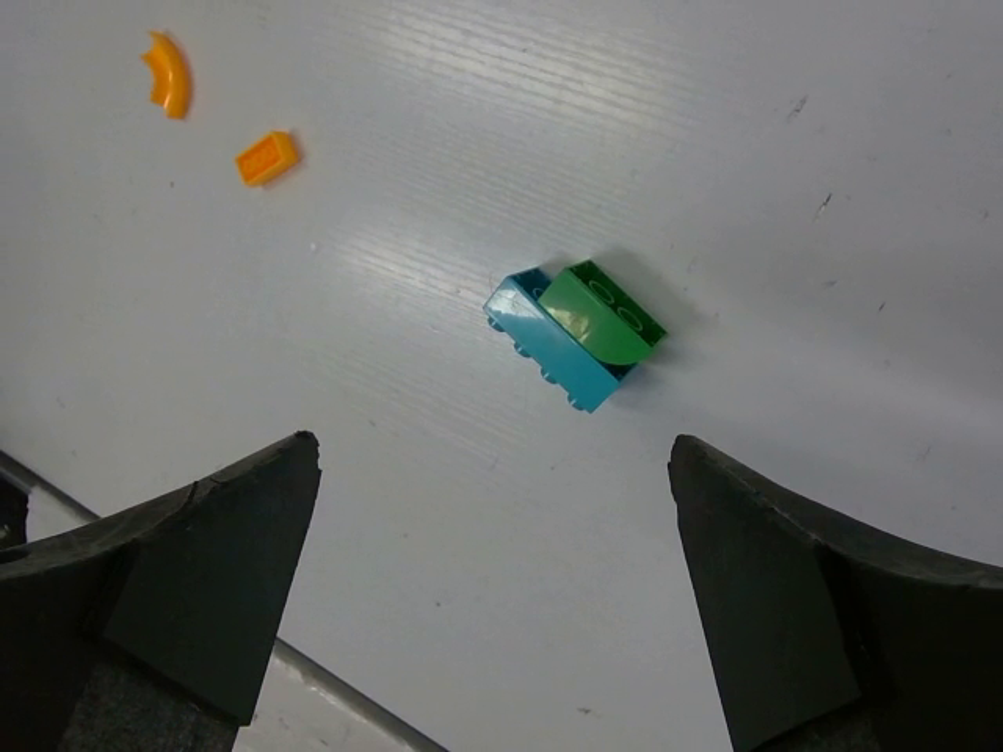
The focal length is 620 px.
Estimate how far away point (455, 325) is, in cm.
30.3
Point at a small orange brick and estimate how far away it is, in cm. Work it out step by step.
Position in the image: (267, 159)
Endpoints: (257, 142), (279, 175)
Apparent size = sqrt((279 - 257)^2 + (175 - 142)^2) = 40 px
True size: about 2.0 cm
Distance from the camera = focal length * true size / apparent size = 620 * 2.0 / 40 = 31.0 cm
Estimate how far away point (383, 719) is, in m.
0.402
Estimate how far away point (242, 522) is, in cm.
10.9
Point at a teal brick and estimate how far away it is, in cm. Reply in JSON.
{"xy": [549, 337], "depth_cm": 25.0}
